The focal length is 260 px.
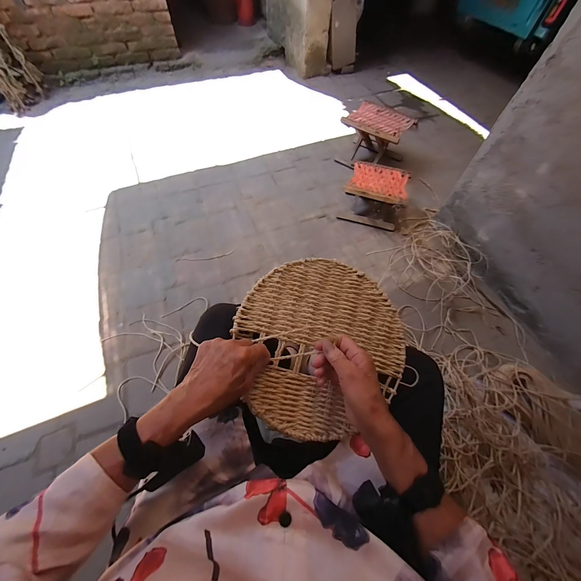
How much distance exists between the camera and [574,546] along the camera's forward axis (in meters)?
0.693

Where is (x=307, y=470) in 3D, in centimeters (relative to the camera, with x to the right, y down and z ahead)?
(2.3, 25.2, 35.7)

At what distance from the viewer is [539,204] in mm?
872

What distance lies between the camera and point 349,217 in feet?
4.288

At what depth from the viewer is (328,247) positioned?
118.9cm

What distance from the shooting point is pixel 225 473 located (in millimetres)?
358

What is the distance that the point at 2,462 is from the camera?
0.744m

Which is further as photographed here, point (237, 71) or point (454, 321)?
point (237, 71)

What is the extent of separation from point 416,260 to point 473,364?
489mm

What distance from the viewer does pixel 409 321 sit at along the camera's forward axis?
3.412ft

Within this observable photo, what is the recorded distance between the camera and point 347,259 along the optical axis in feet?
3.955

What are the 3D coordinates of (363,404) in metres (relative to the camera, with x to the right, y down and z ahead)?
(0.090, 0.140, 0.312)

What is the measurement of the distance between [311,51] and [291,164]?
1.244 m

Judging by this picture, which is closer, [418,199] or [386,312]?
[386,312]

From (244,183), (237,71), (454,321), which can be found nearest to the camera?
(454,321)

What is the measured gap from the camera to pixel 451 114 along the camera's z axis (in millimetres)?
1971

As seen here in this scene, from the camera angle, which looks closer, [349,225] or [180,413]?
[180,413]

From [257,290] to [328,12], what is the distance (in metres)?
2.494

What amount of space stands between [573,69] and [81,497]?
1319 millimetres

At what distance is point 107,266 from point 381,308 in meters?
1.174

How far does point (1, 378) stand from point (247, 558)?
4.315 feet

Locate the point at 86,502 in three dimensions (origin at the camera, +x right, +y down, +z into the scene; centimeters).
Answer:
(-19.7, 20.5, 24.7)

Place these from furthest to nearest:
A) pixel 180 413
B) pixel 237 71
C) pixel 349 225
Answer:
pixel 237 71
pixel 349 225
pixel 180 413
